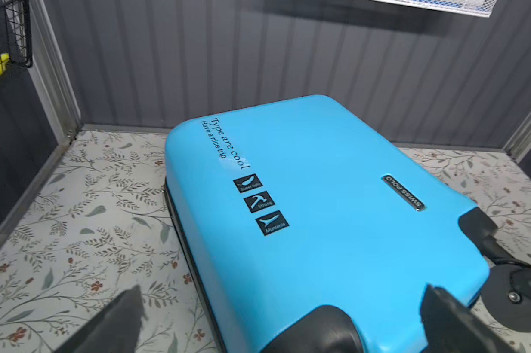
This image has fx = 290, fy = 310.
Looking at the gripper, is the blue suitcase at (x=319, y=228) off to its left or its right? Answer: Right
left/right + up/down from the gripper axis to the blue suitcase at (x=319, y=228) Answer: Right: 1.6 in / down: 4.3 in
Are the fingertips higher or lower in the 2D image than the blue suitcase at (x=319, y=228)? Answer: Lower
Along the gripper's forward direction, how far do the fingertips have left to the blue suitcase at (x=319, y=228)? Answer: 6.1 in
